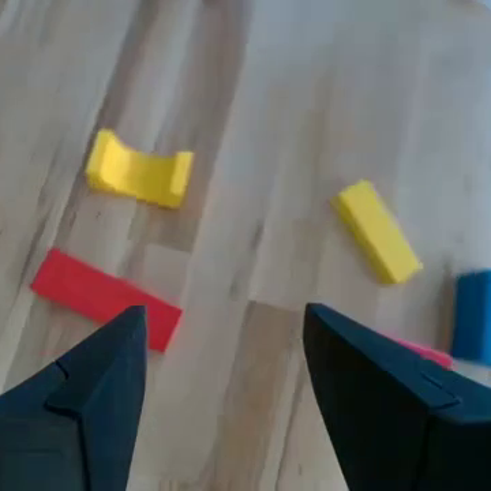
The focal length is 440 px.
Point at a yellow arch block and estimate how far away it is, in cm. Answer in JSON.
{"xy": [141, 169], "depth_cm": 29.6}
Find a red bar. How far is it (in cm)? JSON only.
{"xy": [105, 299], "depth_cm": 27.0}
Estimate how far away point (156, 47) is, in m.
0.324
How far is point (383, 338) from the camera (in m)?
0.084
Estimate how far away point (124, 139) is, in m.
0.305
